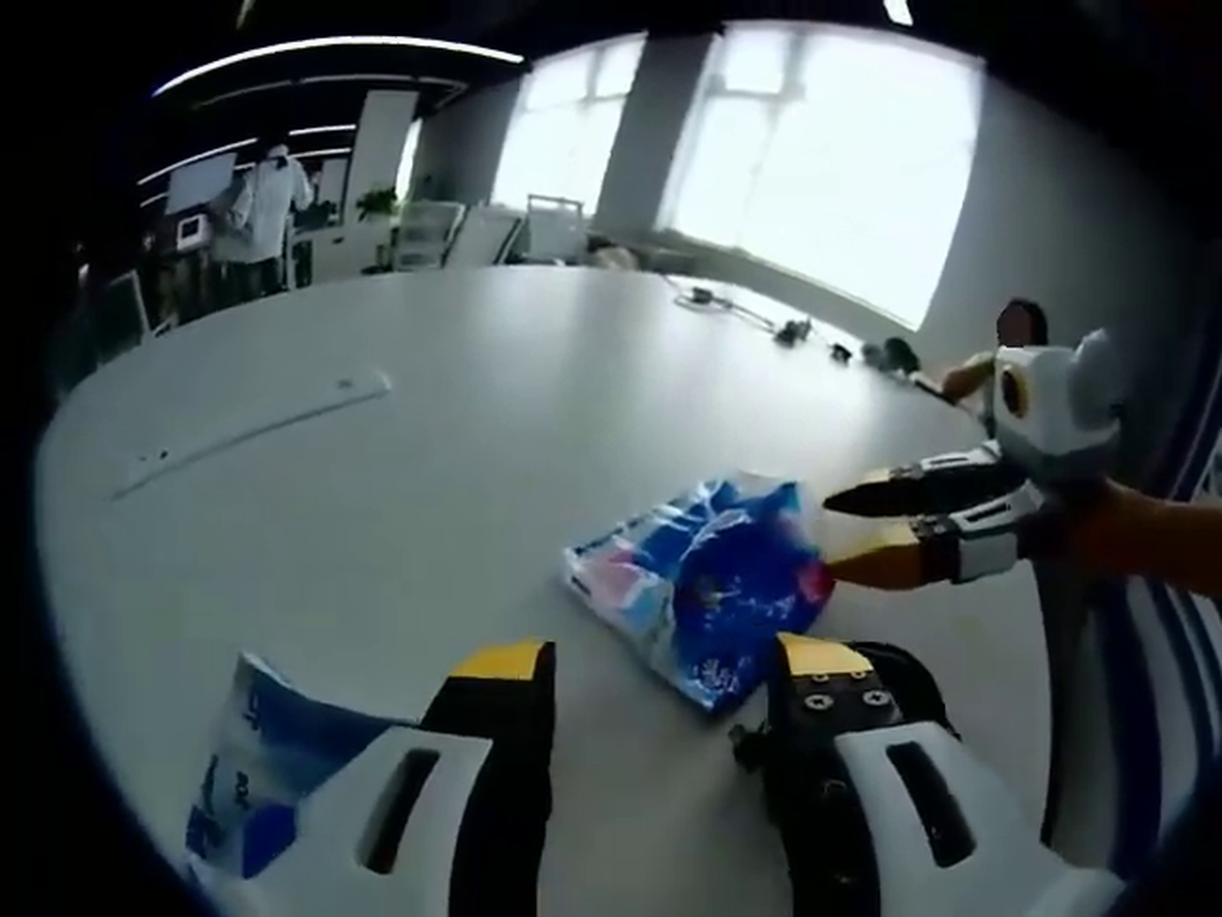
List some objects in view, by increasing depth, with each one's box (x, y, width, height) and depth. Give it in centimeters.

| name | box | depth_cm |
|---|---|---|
| blue plastic bag | [563, 476, 269, 237] | 18.3 |
| black cable | [659, 275, 189, 88] | 94.7 |
| white chair | [445, 206, 78, 61] | 123.9 |
| white chair | [523, 195, 63, 69] | 180.2 |
| green potted plant | [357, 187, 40, 35] | 208.1 |
| white chair | [393, 201, 73, 70] | 222.5 |

